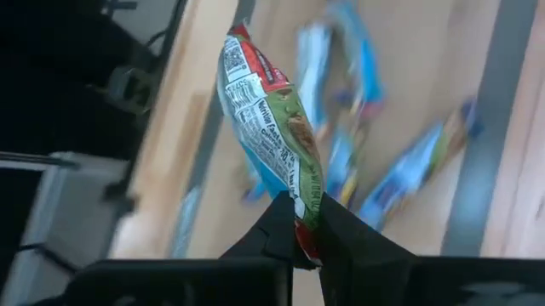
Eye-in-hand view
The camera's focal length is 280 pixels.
The camera sees pixel (x=484, y=15) at a depth of 0.245 m.
The depth of pixel (x=238, y=201) exceeds that of pixel (x=370, y=185) by 0.047 m.
A straight line from pixel (x=520, y=97) to pixel (x=370, y=185) would be 0.141 m long.
Comparing how far pixel (x=209, y=223) and pixel (x=253, y=63) are from the camera, the farther is pixel (x=209, y=223).
Straight-line distance, pixel (x=253, y=63) to pixel (x=209, y=223): 0.245 m.
Relative to the camera, pixel (x=520, y=97) sits at a depth of 0.227 m.
The distance between the lens and pixel (x=485, y=80) is 0.238 m.
